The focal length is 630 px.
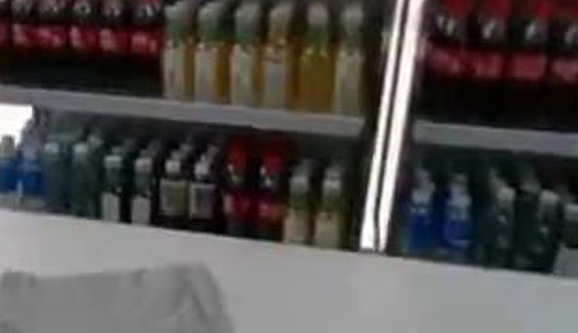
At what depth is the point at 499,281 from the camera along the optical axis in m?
0.560

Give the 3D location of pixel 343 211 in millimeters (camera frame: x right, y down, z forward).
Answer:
(113, 100, 1371)

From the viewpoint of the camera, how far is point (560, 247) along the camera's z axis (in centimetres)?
132.1

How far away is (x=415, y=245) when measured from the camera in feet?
4.413

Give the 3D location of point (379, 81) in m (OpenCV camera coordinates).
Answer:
(0.156, -0.147, 1.177)

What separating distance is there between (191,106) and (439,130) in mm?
498

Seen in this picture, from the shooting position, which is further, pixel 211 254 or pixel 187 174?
pixel 187 174

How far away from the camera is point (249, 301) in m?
0.487

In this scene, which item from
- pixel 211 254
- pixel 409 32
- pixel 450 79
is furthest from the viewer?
pixel 450 79

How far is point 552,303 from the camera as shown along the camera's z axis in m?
0.530

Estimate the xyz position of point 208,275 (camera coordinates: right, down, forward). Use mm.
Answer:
(-69, 92, 519)

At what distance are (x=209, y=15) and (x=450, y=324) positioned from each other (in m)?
0.974

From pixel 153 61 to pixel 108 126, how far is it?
0.988 ft

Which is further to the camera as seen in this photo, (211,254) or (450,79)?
(450,79)

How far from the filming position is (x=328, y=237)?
4.522 ft

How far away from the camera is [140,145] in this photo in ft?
4.976

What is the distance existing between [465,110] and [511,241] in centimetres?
28.3

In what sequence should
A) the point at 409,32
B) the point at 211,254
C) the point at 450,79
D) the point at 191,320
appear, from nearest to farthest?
the point at 191,320 → the point at 211,254 → the point at 409,32 → the point at 450,79

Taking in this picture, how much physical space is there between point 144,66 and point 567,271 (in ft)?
3.173

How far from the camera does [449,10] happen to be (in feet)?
4.127

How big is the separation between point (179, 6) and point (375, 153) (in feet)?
1.682

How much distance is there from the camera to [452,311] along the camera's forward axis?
1.655 ft

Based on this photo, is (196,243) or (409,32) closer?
(196,243)
